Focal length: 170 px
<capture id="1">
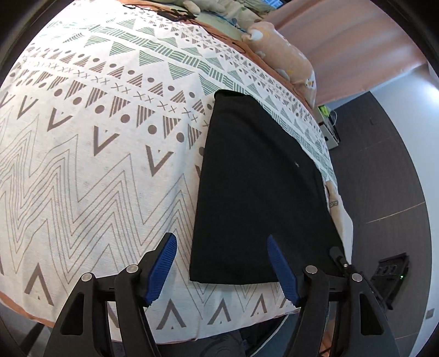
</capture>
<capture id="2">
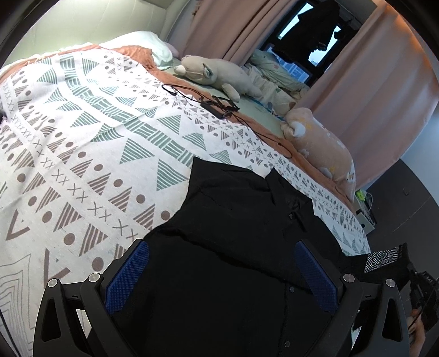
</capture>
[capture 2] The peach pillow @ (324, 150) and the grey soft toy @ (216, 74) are 28.7 inches apart.
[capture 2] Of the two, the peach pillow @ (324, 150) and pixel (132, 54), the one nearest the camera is pixel (132, 54).
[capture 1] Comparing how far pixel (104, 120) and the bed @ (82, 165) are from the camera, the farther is pixel (104, 120).
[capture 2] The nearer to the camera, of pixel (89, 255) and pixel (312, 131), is pixel (89, 255).
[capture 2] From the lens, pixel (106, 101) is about 13.9 inches away.
